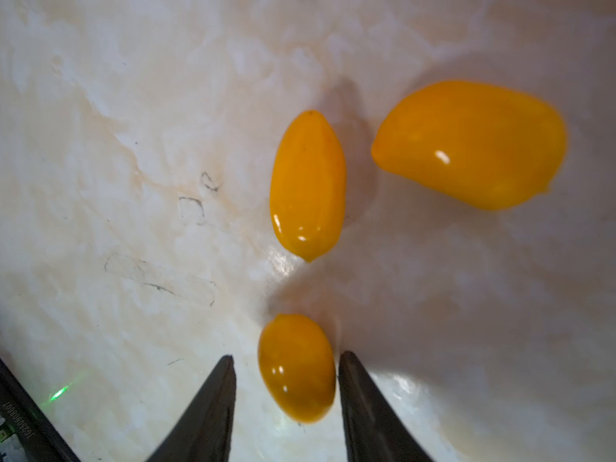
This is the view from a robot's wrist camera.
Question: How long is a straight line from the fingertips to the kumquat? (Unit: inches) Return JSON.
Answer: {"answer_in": 0.5}

